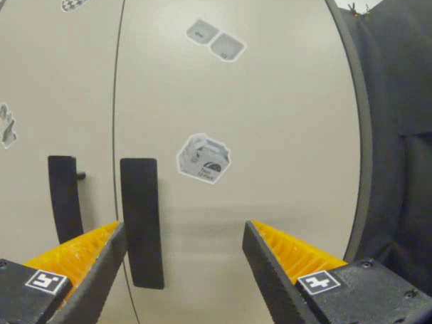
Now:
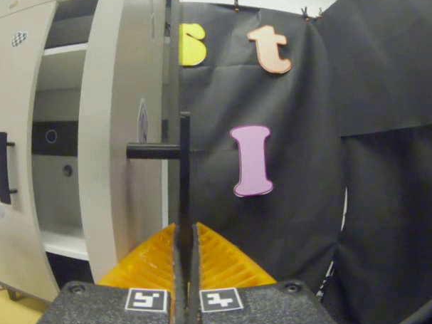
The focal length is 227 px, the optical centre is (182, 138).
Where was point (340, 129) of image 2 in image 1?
[400, 128]
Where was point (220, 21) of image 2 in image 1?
hidden
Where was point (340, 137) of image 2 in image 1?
[399, 136]
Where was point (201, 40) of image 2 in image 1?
hidden
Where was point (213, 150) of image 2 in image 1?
hidden
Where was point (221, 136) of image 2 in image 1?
hidden
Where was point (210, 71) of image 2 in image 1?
hidden
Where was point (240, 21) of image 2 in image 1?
hidden
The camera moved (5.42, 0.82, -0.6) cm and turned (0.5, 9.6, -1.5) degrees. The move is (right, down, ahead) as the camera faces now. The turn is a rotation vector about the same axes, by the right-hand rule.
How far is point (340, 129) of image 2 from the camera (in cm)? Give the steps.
In image 1: (400, 128)
Lens distortion: too large to triangulate
Depth by eye ~ 33.4 cm
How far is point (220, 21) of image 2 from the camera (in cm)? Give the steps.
In image 1: hidden, so can't triangulate
Depth by eye ~ 38.2 cm
